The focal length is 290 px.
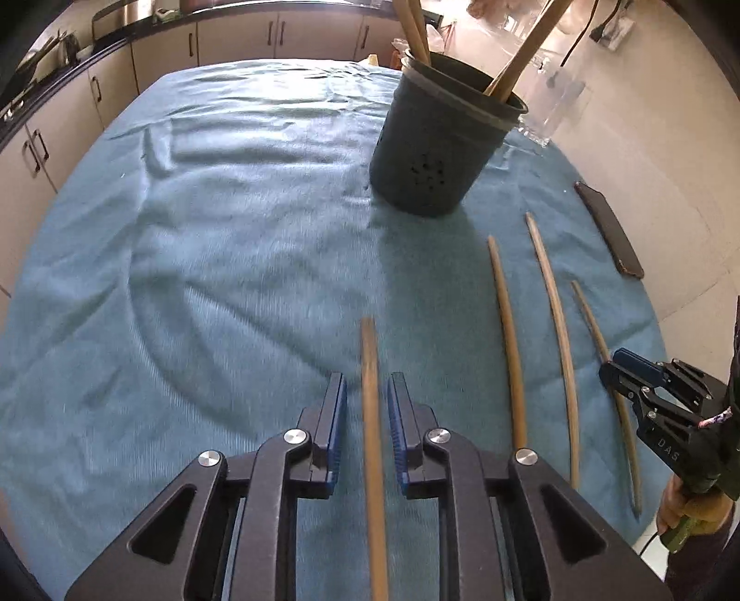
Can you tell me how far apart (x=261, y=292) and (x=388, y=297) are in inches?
2.70

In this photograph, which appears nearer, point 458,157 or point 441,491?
point 441,491

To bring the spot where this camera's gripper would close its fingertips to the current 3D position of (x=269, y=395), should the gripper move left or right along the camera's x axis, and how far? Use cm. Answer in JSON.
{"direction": "left", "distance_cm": 4.5}

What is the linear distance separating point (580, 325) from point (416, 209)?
6.43 inches

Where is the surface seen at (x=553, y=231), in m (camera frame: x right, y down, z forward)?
(0.186, -0.077, 0.234)

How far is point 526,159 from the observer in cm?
29.6

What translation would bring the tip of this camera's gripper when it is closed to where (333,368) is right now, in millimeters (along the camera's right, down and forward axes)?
(-16, -6, 2)

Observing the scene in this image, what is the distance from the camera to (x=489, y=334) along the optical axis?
0.161 metres

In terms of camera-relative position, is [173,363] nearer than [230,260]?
Yes

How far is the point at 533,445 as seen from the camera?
13.4 centimetres

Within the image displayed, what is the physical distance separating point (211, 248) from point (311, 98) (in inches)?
8.83

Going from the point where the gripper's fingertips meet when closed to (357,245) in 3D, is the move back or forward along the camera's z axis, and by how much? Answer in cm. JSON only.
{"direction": "forward", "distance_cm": 3.7}

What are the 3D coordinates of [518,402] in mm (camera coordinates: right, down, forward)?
(85, 54, 139)

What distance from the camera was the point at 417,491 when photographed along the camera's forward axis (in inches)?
2.68

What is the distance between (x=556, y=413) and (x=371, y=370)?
127 mm

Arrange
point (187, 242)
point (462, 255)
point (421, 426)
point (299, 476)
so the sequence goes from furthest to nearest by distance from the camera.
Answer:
1. point (462, 255)
2. point (187, 242)
3. point (421, 426)
4. point (299, 476)

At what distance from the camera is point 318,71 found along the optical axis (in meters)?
0.295

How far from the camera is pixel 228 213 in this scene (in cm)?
15.7

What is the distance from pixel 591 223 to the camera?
0.904ft

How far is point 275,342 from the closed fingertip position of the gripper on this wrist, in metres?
0.048

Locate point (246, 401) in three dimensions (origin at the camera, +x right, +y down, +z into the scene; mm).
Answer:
(-55, 42, 115)

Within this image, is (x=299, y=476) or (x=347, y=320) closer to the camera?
(x=299, y=476)

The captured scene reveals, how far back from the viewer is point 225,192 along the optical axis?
0.164 m

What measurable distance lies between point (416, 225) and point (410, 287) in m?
0.051

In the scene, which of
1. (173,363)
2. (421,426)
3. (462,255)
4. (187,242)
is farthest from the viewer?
(462,255)

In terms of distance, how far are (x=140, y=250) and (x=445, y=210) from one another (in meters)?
0.207

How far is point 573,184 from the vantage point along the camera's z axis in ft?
1.039
